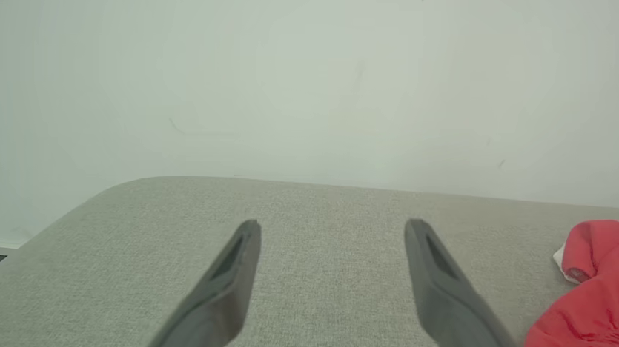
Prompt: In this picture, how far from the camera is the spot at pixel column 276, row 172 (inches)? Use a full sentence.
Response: The camera sees the spot at pixel column 276, row 172 at a depth of 26.7 inches.

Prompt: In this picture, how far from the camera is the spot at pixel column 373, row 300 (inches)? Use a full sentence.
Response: The camera sees the spot at pixel column 373, row 300 at a depth of 10.6 inches.

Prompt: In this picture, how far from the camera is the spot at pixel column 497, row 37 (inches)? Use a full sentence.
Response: The camera sees the spot at pixel column 497, row 37 at a depth of 22.5 inches.

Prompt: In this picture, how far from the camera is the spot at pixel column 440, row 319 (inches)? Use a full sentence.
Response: The camera sees the spot at pixel column 440, row 319 at a depth of 3.2 inches.

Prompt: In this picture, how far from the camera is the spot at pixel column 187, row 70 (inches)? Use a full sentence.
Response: The camera sees the spot at pixel column 187, row 70 at a depth of 25.1 inches.

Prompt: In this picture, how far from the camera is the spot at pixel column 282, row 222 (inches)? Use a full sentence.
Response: The camera sees the spot at pixel column 282, row 222 at a depth of 15.0 inches.

